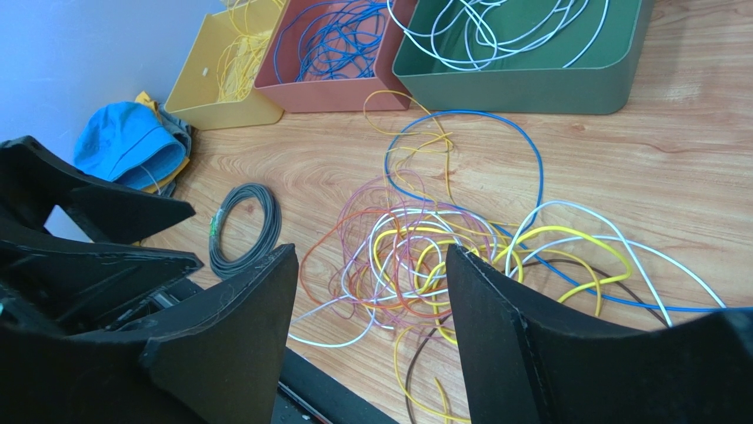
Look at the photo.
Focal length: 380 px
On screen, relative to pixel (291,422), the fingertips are higher.
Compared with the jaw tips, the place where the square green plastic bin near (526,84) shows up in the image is higher.
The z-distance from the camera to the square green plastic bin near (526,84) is 28.0 cm.
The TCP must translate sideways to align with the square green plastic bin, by 11.5 cm right.
